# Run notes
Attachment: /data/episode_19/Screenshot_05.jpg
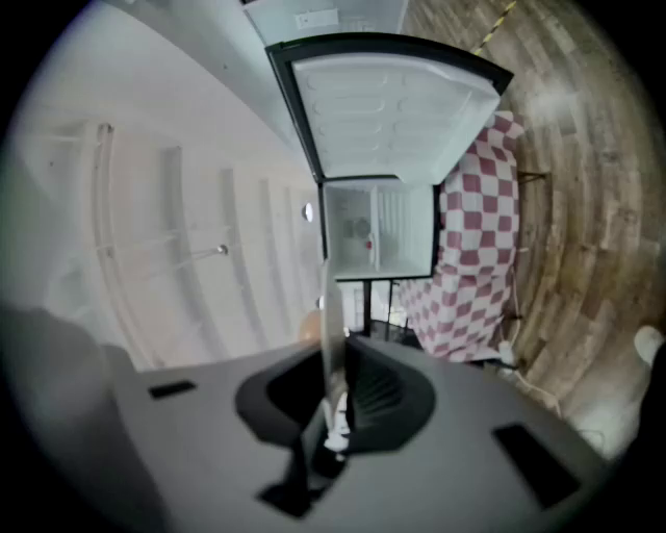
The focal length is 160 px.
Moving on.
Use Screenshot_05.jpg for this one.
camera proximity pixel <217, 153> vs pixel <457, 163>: pixel <457, 163>
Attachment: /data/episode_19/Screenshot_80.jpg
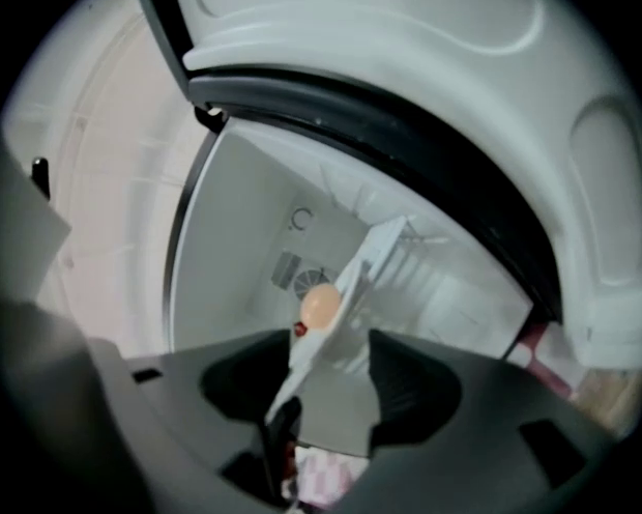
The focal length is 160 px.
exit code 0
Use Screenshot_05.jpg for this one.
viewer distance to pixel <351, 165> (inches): 17.3
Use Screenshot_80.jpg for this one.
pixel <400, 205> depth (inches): 4.7
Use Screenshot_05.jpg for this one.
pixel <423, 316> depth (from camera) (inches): 29.0
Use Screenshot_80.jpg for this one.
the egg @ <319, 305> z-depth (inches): 6.3
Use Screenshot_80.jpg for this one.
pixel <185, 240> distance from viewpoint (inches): 5.7
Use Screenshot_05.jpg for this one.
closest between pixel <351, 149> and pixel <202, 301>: pixel <351, 149>
